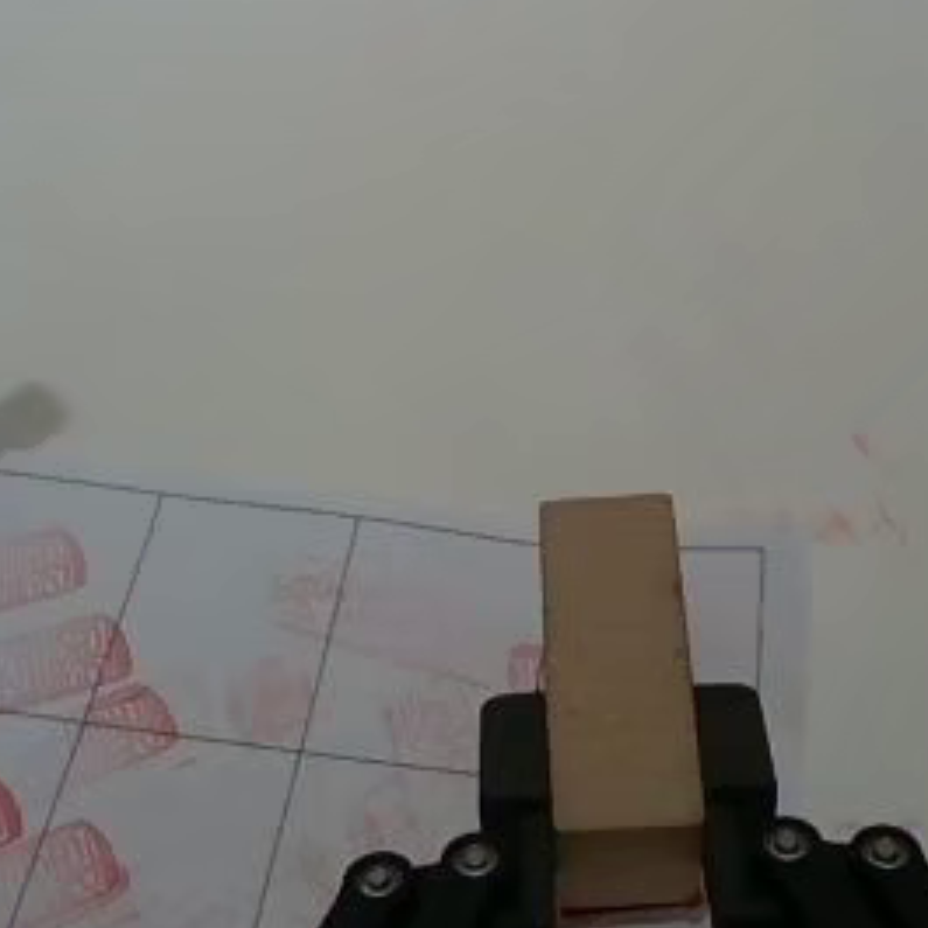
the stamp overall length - 5.0 centimeters
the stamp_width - 1.8 centimeters
